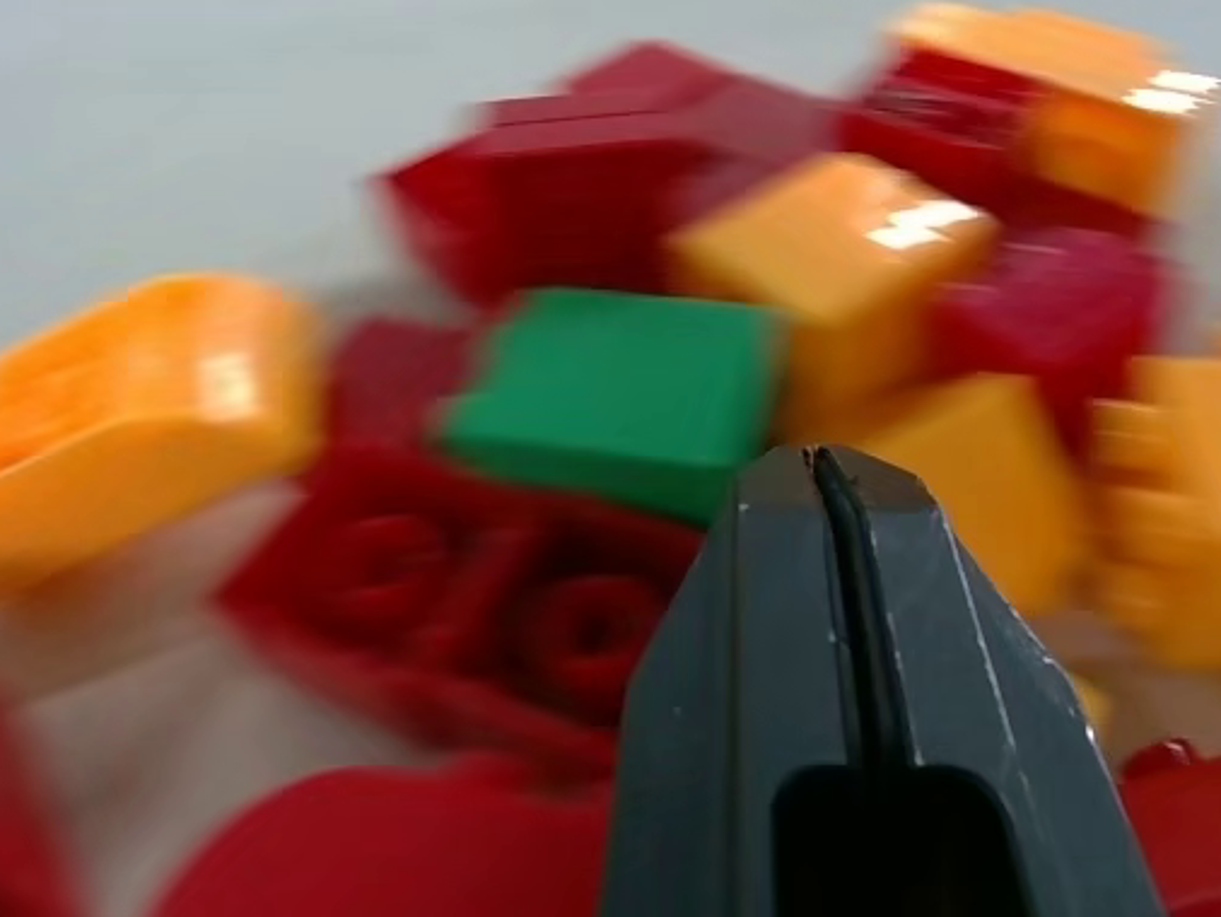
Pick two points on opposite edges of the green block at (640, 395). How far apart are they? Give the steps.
Actual size ~ 4.1 cm
Edges: (483, 360), (765, 423)
Apparent size = sqrt((765 - 483)**2 + (423 - 360)**2) = 289 px
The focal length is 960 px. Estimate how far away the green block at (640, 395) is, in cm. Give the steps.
Depth = focal length * actual size / apparent size = 960 * 4.1 / 289 = 13.6 cm
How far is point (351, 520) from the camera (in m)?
0.13
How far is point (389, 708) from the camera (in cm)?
11.9
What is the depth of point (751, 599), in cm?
6.6
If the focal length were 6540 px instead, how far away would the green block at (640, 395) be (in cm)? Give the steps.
Depth = focal length * actual size / apparent size = 6540 * 4.1 / 289 = 92.8 cm
